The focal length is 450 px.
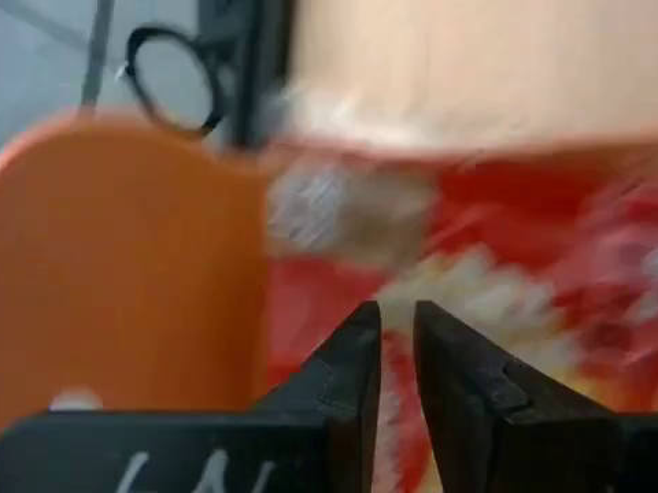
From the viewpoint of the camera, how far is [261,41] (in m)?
0.199

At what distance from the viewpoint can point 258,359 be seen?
0.170 meters

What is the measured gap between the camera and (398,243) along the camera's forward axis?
0.158m

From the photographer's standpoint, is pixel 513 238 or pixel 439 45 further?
pixel 439 45

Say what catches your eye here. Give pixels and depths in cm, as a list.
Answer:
- bag (507, 291): 14.5 cm

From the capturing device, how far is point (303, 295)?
16.6 centimetres

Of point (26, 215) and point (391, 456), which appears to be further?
point (391, 456)

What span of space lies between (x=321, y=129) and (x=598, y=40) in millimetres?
110

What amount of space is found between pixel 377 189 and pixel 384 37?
73 mm

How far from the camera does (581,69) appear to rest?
0.158 m

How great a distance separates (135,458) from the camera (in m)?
0.037

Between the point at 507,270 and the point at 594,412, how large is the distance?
95mm

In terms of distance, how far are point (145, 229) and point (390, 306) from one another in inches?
3.26

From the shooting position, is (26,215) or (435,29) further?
(435,29)

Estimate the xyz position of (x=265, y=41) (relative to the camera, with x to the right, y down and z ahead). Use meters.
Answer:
(-0.028, -0.091, 0.199)

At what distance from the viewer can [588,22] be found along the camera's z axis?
6.26 inches

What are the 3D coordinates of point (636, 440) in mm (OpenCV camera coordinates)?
(25, 15, 33)

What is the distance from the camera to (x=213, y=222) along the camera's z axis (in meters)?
0.143
